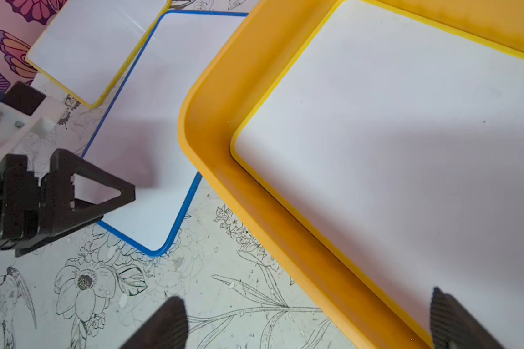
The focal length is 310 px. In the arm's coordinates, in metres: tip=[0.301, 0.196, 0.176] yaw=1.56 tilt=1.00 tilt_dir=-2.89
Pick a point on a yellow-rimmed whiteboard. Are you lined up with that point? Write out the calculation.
Yellow-rimmed whiteboard: at (469, 166)
Going straight down, the gripper lands at: (386, 314)
Gap right in the image ≈ 0.072 m
Gap up in the image ≈ 0.095 m
Image right, in the arm's axes = (cos(yaw), sin(yaw)) = (cos(1.56), sin(1.56)) = (0.011, 1.000)
Image up, in the arm's axes = (-sin(yaw), cos(yaw)) = (-1.000, 0.011)
Move = gap right × image right + gap up × image up = 0.072 × (0.011, 1.000) + 0.095 × (-1.000, 0.011) = (-0.094, 0.073) m
Target = tip + move = (0.301, 0.196) + (-0.094, 0.073) = (0.207, 0.269) m
Length of the move = √((-0.094)² + 0.073²) = 0.119 m
Lined up (within 0.02 m)? 0.119 ≥ 0.02, so no
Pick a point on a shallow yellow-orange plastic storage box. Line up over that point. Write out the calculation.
Shallow yellow-orange plastic storage box: at (493, 0)
Going straight down, the gripper lands at: (386, 314)
Gap right in the image ≈ 0.111 m
Gap up in the image ≈ 0.204 m
Image right, in the arm's axes = (cos(yaw), sin(yaw)) = (cos(1.56), sin(1.56)) = (0.011, 1.000)
Image up, in the arm's axes = (-sin(yaw), cos(yaw)) = (-1.000, 0.011)
Move = gap right × image right + gap up × image up = 0.111 × (0.011, 1.000) + 0.204 × (-1.000, 0.011) = (-0.203, 0.113) m
Target = tip + move = (0.301, 0.196) + (-0.203, 0.113) = (0.098, 0.309) m
Length of the move = √((-0.203)² + 0.113²) = 0.232 m
Lined up already (within 0.02 m)? 0.232 ≥ 0.02, so no
